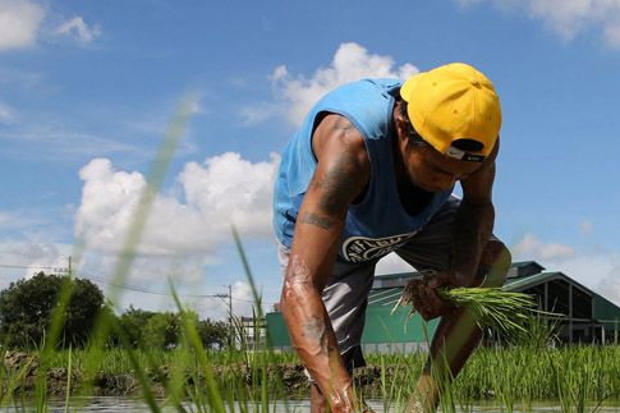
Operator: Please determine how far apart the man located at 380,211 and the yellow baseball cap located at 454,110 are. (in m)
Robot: 0.378 m
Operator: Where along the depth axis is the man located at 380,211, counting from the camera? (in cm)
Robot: 257.1 cm
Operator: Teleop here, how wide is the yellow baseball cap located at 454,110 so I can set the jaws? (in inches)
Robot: 6.6 in
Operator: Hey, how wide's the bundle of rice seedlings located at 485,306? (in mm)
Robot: 79 mm
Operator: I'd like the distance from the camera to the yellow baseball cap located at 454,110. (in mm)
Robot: 2262 mm
